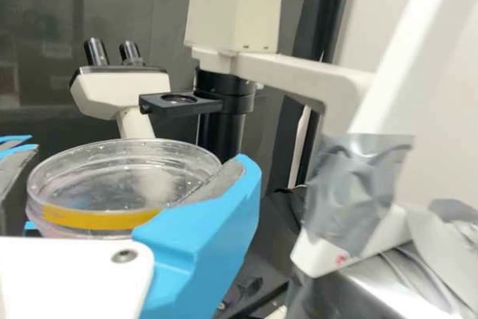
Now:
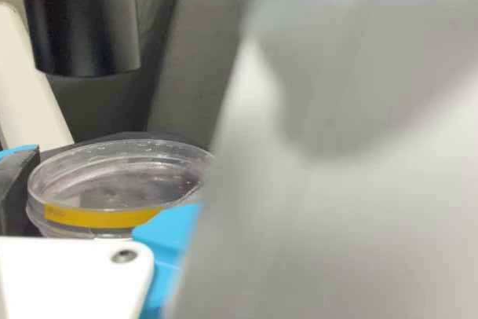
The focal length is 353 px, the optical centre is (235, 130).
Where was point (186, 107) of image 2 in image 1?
hidden
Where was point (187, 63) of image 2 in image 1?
hidden
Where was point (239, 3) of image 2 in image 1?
hidden
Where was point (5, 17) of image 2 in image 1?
[139, 118]
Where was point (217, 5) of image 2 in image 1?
hidden
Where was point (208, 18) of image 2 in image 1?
hidden
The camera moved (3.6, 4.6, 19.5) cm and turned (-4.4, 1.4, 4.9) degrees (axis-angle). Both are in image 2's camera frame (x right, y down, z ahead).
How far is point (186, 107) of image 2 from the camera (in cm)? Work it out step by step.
In image 1: hidden, so can't triangulate
Estimated depth: about 77.6 cm
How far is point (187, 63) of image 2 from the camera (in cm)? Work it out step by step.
In image 1: hidden, so can't triangulate
Estimated depth: about 73.9 cm
